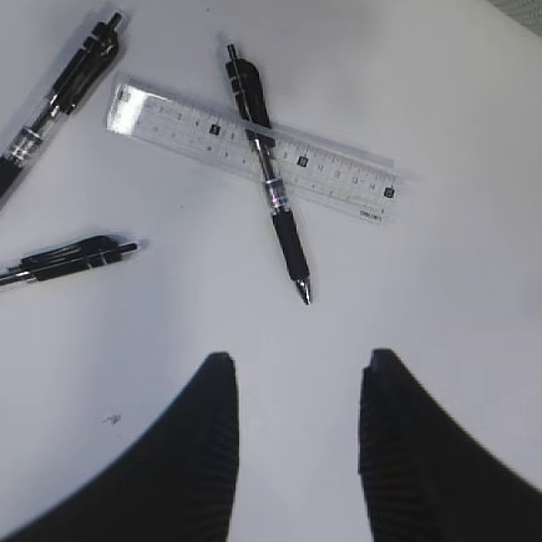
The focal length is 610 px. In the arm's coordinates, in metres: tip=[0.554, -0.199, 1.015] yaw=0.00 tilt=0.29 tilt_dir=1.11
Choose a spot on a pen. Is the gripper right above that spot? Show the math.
Pen: at (99, 49)
Where the gripper would land: (235, 221)
Error right in the image ≈ -0.067 m
Error up in the image ≈ 0.090 m
Image right, in the arm's axes = (cos(yaw), sin(yaw)) = (cos(0.00), sin(0.00)) = (1.000, 0.000)
Image up, in the arm's axes = (-sin(yaw), cos(yaw)) = (0.000, 1.000)
Move = error right × image right + error up × image up = -0.067 × (1.000, 0.000) + 0.090 × (0.000, 1.000) = (-0.067, 0.090) m
New position = tip + move = (0.554, -0.199) + (-0.067, 0.090) = (0.487, -0.109) m
Distance to move = √((-0.067)² + 0.090²) = 0.112 m
Lined up (within 0.02 m)? 0.112 ≥ 0.02, so no
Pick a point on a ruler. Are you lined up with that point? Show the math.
Ruler: at (354, 182)
Where the gripper would land: (235, 221)
Error right in the image ≈ 0.065 m
Error up in the image ≈ 0.022 m
Image right, in the arm's axes = (cos(yaw), sin(yaw)) = (cos(0.00), sin(0.00)) = (1.000, 0.000)
Image up, in the arm's axes = (-sin(yaw), cos(yaw)) = (0.000, 1.000)
Move = error right × image right + error up × image up = 0.065 × (1.000, 0.000) + 0.022 × (0.000, 1.000) = (0.065, 0.022) m
New position = tip + move = (0.554, -0.199) + (0.065, 0.022) = (0.619, -0.177) m
Distance to move = √(0.065² + 0.022²) = 0.069 m
Lined up (within 0.02 m)? 0.069 ≥ 0.02, so no
